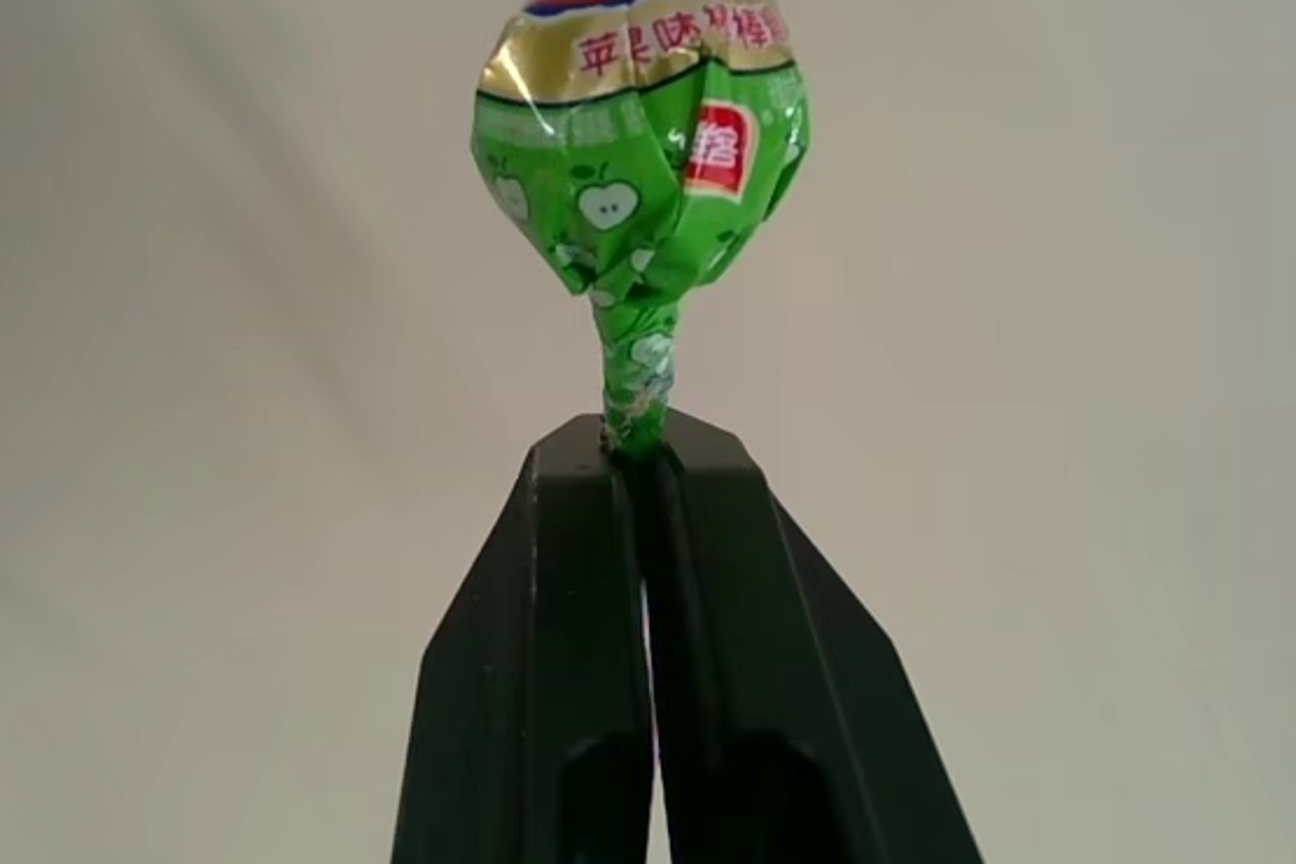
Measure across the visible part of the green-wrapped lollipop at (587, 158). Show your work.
True size ≈ 2.7 cm
Edges: (474, 99), (745, 241)
Size in pixels = √((745 - 474)² + (241 - 99)²) = 306 px
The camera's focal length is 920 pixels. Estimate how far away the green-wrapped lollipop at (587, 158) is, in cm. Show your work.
Depth = focal length · true size / size in pixels = 920 · 2.7 / 306 = 8.1 cm
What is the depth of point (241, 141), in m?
0.19
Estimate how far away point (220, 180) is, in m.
0.19
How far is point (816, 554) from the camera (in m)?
0.07
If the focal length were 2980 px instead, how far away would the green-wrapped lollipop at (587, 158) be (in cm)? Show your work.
Depth = focal length · true size / size in pixels = 2980 · 2.7 / 306 = 26.3 cm
